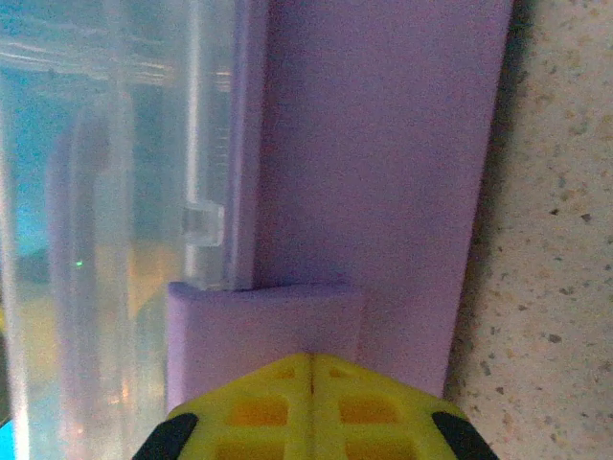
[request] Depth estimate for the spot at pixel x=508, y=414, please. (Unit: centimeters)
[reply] 10.7 cm
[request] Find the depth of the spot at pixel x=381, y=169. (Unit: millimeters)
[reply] 102 mm
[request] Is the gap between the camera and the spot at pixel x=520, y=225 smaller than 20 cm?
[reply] yes
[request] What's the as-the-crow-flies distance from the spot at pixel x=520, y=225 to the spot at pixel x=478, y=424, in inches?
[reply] 2.5 in
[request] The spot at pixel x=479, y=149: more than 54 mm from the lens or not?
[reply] yes
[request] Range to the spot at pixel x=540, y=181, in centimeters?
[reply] 9.8 cm
